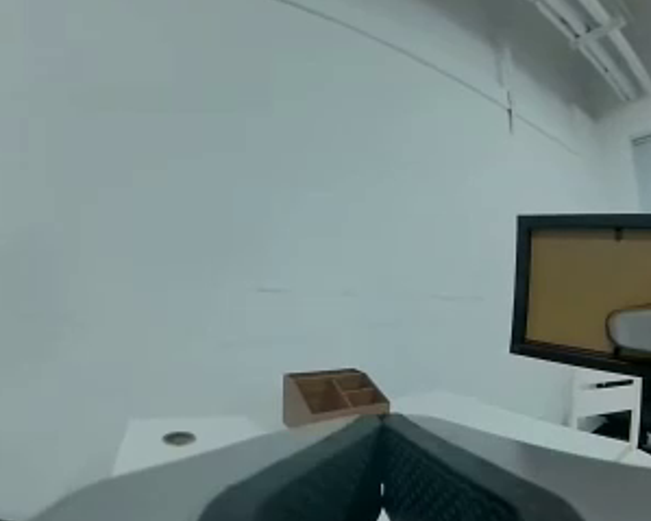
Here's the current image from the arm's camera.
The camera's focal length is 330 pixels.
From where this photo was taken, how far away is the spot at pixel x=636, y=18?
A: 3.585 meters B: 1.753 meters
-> B
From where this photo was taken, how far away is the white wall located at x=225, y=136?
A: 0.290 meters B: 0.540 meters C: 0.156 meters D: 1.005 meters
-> D
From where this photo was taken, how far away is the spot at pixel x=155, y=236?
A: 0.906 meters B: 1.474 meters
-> A
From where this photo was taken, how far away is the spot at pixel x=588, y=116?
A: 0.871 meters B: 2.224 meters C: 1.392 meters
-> B
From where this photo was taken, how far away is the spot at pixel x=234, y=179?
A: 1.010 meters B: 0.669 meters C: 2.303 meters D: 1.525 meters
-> A
